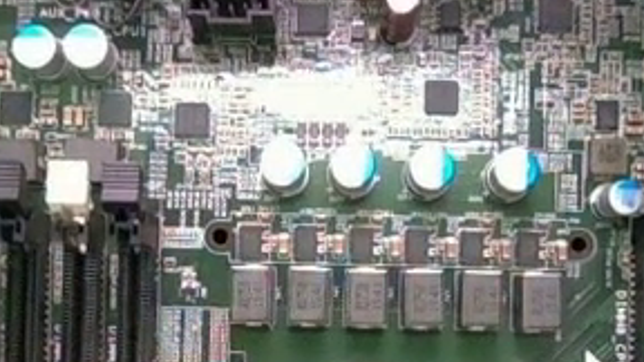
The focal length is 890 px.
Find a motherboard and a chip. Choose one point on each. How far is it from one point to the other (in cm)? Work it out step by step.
Motherboard: at (262, 208), depth ≈ 16.4 cm
Chip: at (367, 309), depth ≈ 15.6 cm
Offset in the image plane ≈ 2.6 cm
Depth offset = 16.4 - 15.6 = 0.8 cm
Total distance = sqrt(offset in the image plane^2 + depth offset^2) = sqrt(2.6^2 + 0.8^2) = 2.7 cm
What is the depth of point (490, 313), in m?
0.16
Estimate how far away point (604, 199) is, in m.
0.16
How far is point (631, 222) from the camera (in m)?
0.16
